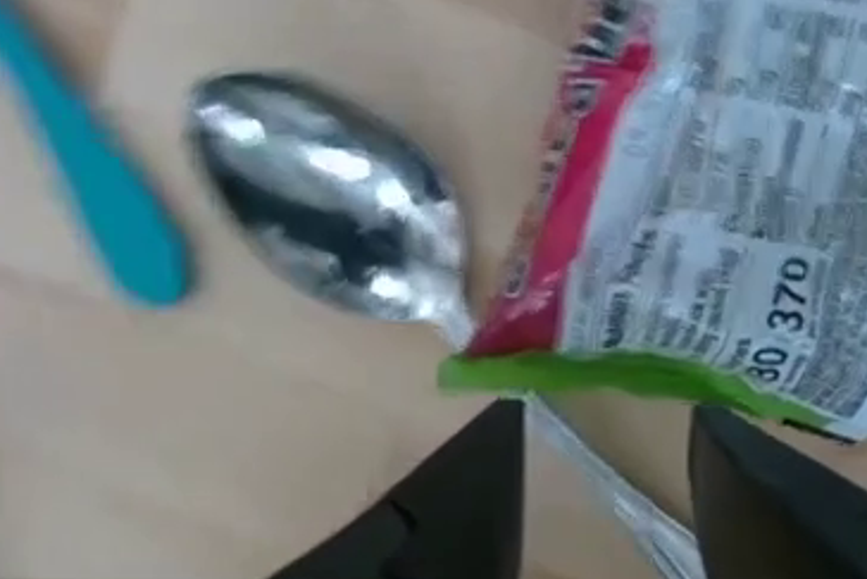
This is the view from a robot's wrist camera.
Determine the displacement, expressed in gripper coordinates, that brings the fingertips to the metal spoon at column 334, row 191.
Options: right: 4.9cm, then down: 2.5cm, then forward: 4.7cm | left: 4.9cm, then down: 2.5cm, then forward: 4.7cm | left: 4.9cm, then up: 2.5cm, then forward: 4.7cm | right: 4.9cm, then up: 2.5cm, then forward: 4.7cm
left: 4.9cm, then up: 2.5cm, then forward: 4.7cm
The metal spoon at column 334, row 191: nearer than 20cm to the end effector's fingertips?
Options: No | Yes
Yes
